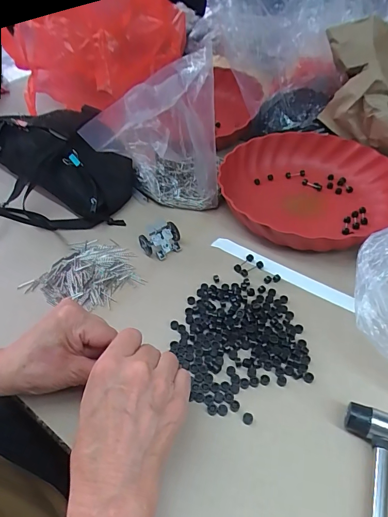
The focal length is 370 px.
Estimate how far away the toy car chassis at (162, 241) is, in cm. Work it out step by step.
Opposite edges: (143, 250), (179, 233)
Physical span ≈ 5.1 cm
Span in pixels = √((179 − 143)² + (250 − 233)²) = 40 px
Depth = focal length × physical span / span in pixels = 370 × 5.1 / 40 = 47.2 cm
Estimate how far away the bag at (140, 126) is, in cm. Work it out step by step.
Opposite edges: (207, 43), (207, 209)
Physical span ≈ 21.3 cm
Span in pixels = 209 − 43 = 166 px
Depth = focal length × physical span / span in pixels = 370 × 21.3 / 166 = 47.5 cm
